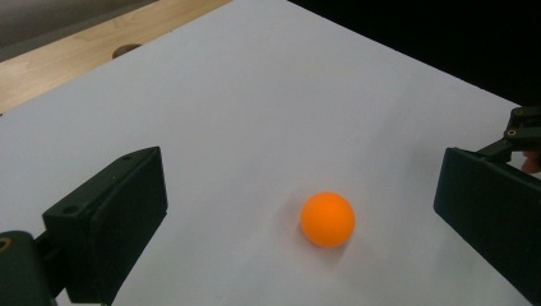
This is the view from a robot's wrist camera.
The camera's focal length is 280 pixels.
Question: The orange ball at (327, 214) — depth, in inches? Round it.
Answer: Roughly 8 inches.

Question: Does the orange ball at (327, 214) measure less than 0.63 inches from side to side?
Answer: No

